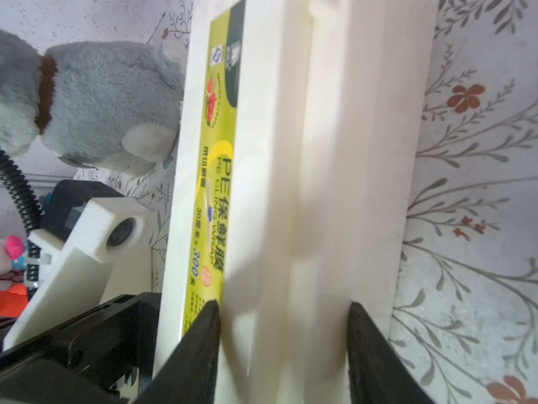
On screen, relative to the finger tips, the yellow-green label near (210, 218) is higher.
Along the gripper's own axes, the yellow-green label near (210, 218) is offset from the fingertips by 1.3 inches left, 1.0 inches up and 1.0 inches forward.
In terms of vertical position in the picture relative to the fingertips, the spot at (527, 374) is further down.
